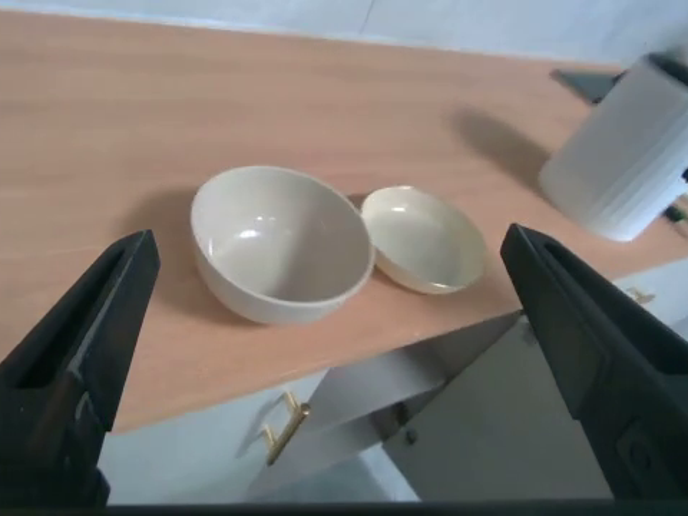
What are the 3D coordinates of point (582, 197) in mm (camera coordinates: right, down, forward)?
(302, -77, 627)

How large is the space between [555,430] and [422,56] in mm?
687

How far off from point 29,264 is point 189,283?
10.6 cm

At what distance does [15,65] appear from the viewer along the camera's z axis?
439 mm

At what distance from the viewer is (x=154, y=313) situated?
302mm

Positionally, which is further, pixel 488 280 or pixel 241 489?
pixel 241 489

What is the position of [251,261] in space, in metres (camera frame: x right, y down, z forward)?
(-0.074, 0.003, 0.367)

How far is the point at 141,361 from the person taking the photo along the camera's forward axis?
27.6cm

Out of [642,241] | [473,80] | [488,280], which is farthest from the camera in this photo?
[473,80]

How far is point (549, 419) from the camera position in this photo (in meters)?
0.712

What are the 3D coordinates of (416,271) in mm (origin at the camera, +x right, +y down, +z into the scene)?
(64, 12, 430)

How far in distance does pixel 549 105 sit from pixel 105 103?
0.816 metres

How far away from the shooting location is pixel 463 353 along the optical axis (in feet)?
2.629

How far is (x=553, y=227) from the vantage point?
0.596 m

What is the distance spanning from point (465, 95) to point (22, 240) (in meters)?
0.729

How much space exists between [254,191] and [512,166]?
0.445m

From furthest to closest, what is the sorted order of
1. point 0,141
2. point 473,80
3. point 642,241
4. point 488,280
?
point 473,80
point 642,241
point 488,280
point 0,141

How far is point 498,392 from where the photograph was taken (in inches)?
30.05

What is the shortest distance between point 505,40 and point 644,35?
58.3cm

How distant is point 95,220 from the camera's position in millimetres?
339

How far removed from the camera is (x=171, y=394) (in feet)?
0.880

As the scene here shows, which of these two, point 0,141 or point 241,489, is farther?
point 241,489

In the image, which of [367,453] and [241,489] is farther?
[367,453]
